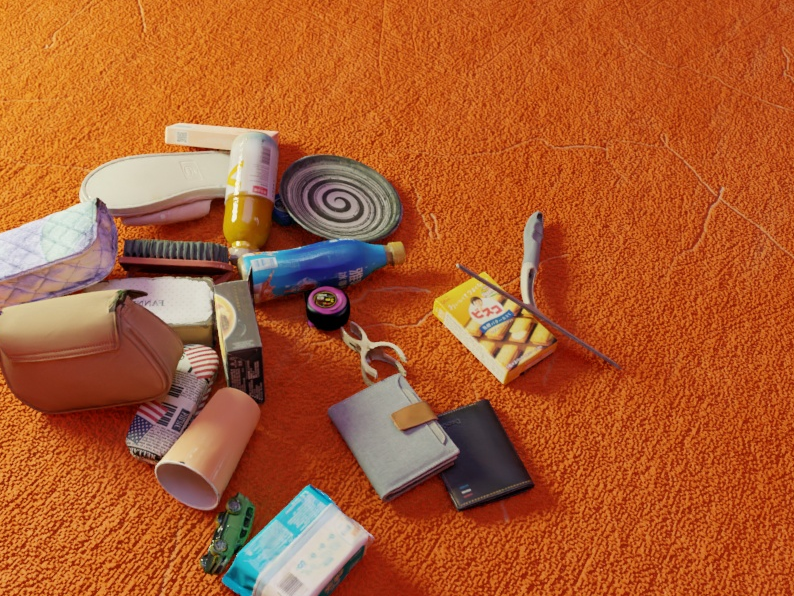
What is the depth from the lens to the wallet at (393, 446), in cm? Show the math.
Edge pixels: (364, 388), (422, 481)
Real size across the view ≈ 12.5 cm
Size in the image = √((422 − 364)² + (481 − 388)²) = 110 px
Focal length ≈ 920 px
Distance from the camera = focal length × real size ÷ size in the image = 920 × 12.5 ÷ 110 = 104.5 cm
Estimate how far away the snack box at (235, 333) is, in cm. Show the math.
Edge pixels: (240, 279), (261, 403)
Real size across the view ≈ 15.0 cm
Size in the image = √((261 − 240)² + (403 − 279)²) = 126 px
Distance from the camera = focal length × real size ÷ size in the image = 920 × 15.0 ÷ 126 = 109.5 cm
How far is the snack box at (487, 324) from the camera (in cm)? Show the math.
Edge pixels: (455, 287), (533, 366)
Real size across the view ≈ 14.0 cm
Size in the image = √((533 − 455)² + (366 − 287)²) = 111 px
Distance from the camera = focal length × real size ÷ size in the image = 920 × 14.0 ÷ 111 = 116.0 cm
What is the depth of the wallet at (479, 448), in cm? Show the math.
Edge pixels: (460, 407), (494, 500)
Real size across the view ≈ 11.3 cm
Size in the image = √((494 − 460)² + (500 − 407)²) = 99 px
Distance from the camera = focal length × real size ÷ size in the image = 920 × 11.3 ÷ 99 = 105.0 cm
